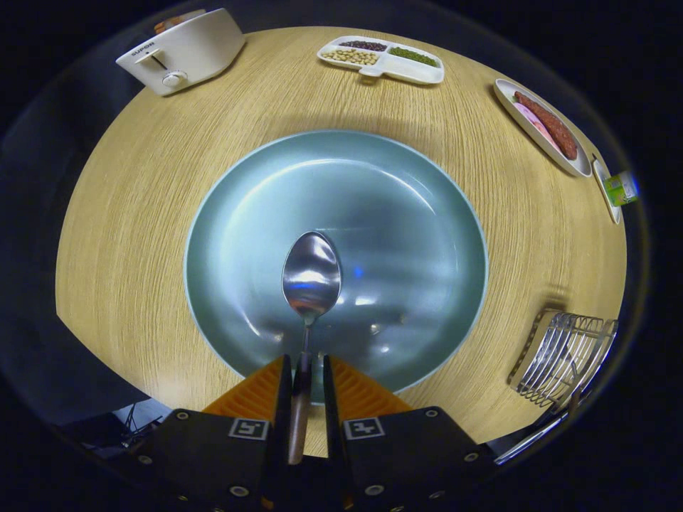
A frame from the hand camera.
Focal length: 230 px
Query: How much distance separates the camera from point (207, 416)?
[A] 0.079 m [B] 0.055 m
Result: B
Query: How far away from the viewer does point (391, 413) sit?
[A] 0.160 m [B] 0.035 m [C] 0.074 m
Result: C
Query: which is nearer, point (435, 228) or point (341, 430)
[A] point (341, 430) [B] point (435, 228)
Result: A
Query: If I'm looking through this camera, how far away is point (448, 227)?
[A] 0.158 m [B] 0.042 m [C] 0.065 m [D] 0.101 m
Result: A
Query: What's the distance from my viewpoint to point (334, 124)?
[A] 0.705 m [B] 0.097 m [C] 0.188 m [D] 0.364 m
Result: C
